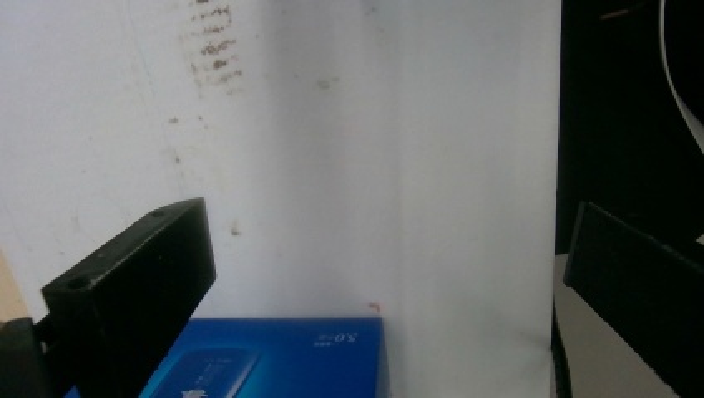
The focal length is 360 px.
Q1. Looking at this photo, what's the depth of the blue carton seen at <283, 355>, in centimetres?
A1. 27.9 cm.

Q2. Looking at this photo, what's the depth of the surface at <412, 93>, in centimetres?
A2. 25.9 cm.

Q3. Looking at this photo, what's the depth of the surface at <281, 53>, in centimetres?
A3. 26.3 cm.

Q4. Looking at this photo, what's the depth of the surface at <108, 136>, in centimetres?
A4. 29.9 cm.

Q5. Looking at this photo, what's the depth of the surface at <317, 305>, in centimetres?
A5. 32.0 cm.

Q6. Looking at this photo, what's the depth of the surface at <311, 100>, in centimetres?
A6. 26.9 cm.

